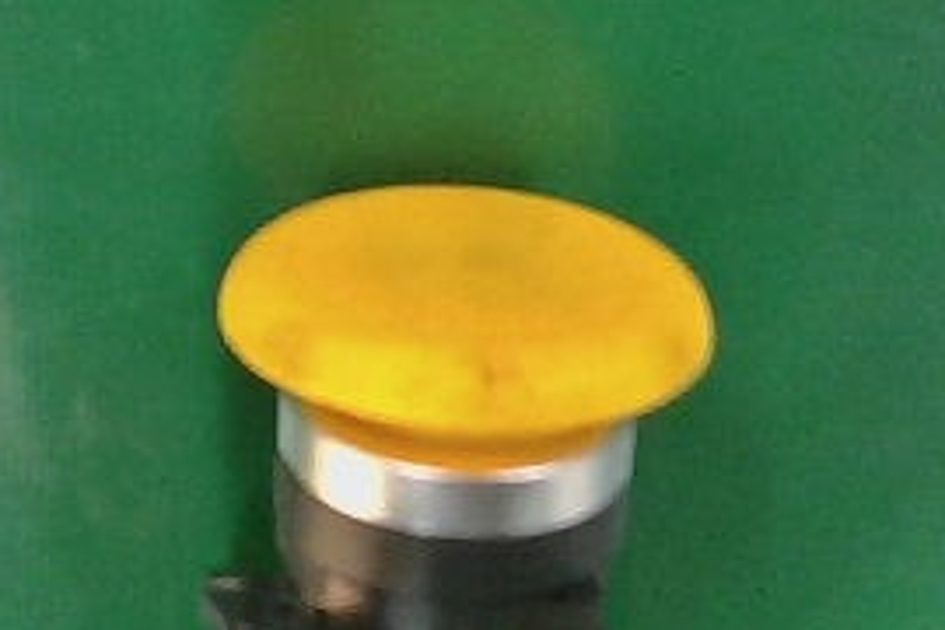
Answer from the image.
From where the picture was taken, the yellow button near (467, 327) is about 13.3 centimeters away.
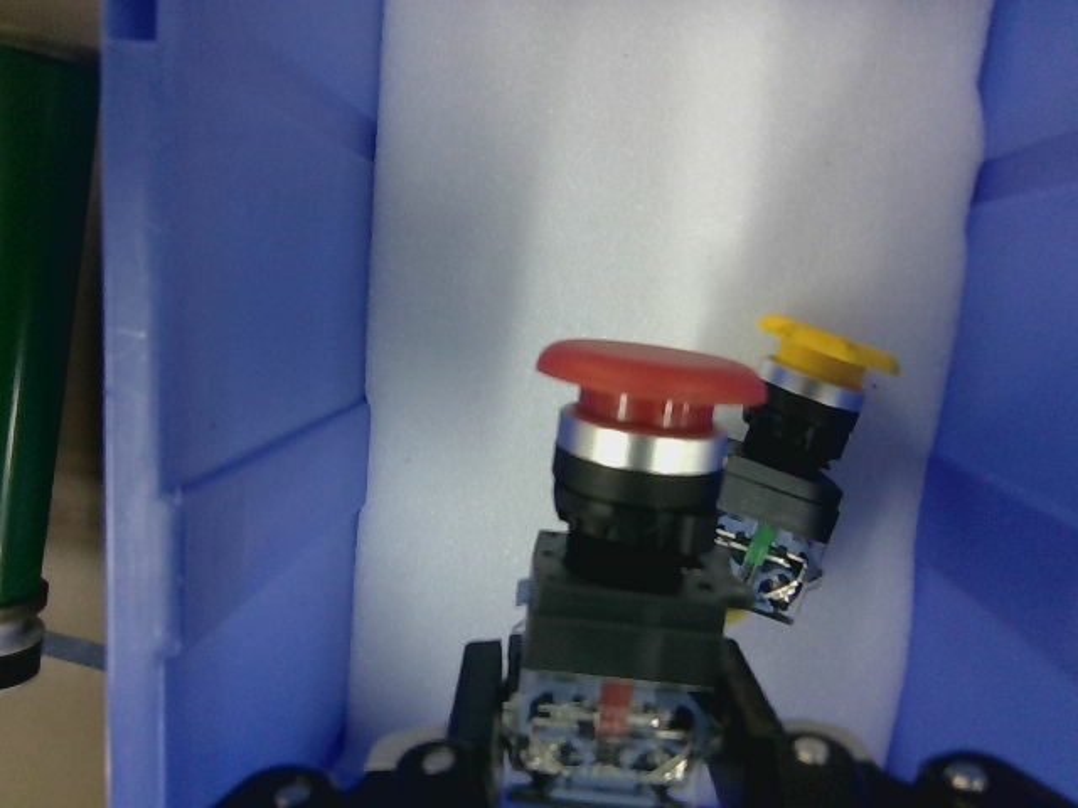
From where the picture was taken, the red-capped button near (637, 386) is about 12.8 centimeters away.
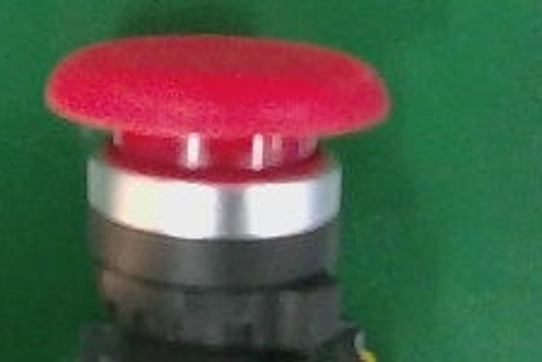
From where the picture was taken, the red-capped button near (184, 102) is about 12.7 centimeters away.
